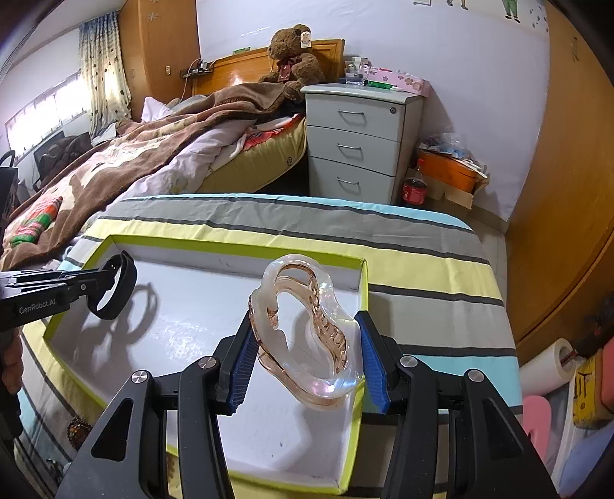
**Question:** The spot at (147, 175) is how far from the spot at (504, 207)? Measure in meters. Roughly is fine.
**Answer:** 1.55 meters

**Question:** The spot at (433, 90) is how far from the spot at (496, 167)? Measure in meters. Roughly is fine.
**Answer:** 0.49 meters

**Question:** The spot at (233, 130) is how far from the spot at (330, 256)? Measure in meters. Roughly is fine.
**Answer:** 0.76 meters

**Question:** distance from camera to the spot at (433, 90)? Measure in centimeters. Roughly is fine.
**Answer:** 79 centimeters

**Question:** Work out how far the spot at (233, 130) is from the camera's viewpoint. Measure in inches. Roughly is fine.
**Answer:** 28 inches

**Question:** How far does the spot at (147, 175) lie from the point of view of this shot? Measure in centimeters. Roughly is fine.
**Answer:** 52 centimeters

